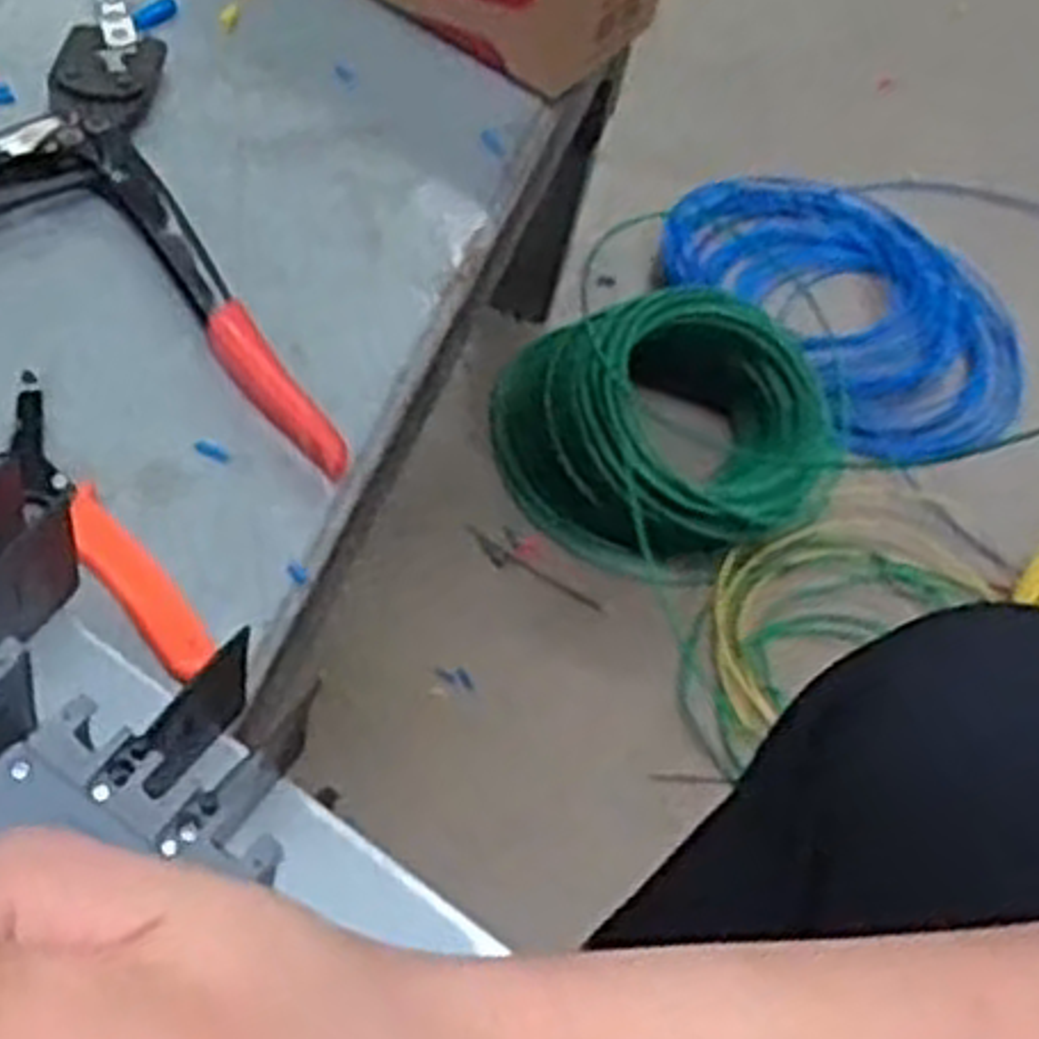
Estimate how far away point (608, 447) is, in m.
1.032
